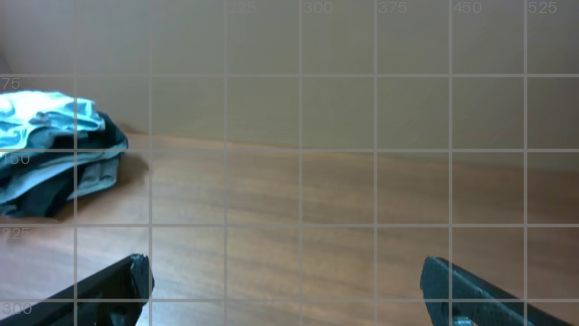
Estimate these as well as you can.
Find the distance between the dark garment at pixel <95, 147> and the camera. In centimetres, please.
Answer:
Approx. 54 cm
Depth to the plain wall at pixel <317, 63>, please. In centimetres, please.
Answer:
Approx. 55 cm
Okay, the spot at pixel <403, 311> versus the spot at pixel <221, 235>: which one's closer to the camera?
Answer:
The spot at pixel <403, 311>
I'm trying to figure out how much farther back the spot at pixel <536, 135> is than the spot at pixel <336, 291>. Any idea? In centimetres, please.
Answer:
Approx. 15 cm
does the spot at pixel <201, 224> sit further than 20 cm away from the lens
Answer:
Yes
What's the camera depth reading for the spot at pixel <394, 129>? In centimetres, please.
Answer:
Approx. 57 cm
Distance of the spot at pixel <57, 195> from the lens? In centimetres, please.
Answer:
Approx. 49 cm
